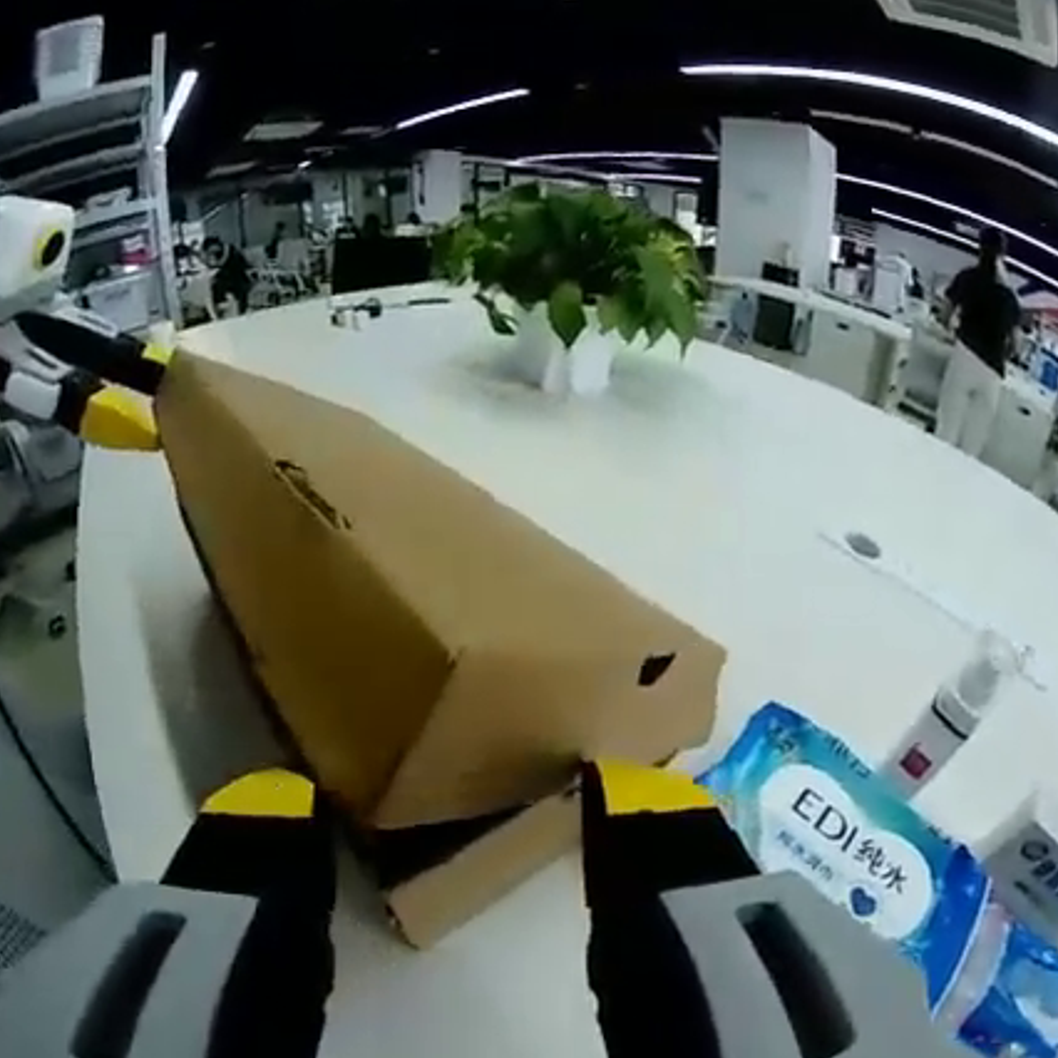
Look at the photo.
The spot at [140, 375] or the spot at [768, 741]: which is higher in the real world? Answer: the spot at [140, 375]
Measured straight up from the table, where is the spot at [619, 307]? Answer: 136 mm
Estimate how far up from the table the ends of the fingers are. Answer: 116 mm
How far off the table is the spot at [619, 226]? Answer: 237 mm
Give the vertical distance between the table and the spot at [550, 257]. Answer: 191 mm
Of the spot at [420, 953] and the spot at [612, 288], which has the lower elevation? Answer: the spot at [420, 953]
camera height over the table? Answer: 234 mm
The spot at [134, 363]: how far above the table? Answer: 174 mm
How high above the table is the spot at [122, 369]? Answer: 172 mm
